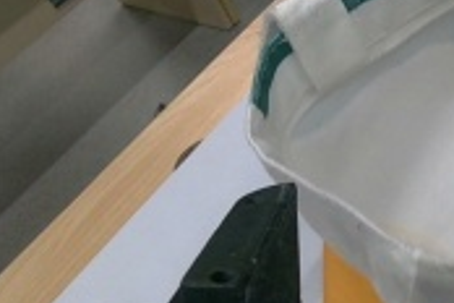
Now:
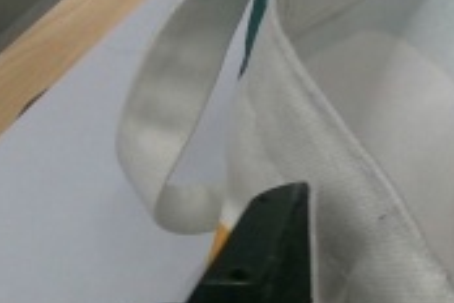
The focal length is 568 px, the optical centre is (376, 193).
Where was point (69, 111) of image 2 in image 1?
[221, 155]
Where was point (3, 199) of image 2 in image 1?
[177, 223]
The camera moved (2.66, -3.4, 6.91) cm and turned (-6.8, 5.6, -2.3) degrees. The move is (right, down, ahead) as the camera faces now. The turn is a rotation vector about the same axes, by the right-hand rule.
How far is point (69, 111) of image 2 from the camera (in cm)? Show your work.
In image 1: (221, 155)
Lens distortion: small
Without the rotation = (221, 155) rotated by (6.8, -5.6, 2.3) degrees = (160, 76)
Parallax in x = 160 - 69 = 91 px
Pixels from centre = 160 - 376 = -216 px
Depth = (focal length * move right - pixels from centre * move ahead) / parallax = (568 * 2.66 - (-216) * 6.91) / 91 = (1510.88 - (-1492.56)) / 91 = 3003.44 / 91 = 33.0 cm
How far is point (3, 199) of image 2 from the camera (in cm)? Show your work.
In image 1: (177, 223)
Lens distortion: small
Without the rotation = (177, 223) rotated by (6.8, -5.6, 2.3) degrees = (112, 146)
Parallax in x = 112 - 3 = 109 px
Pixels from centre = 112 - 376 = -264 px
Depth = (focal length * move right - pixels from centre * move ahead) / parallax = (568 * 2.66 - (-264) * 6.91) / 109 = (1510.88 - (-1824.24)) / 109 = 3335.12 / 109 = 30.6 cm
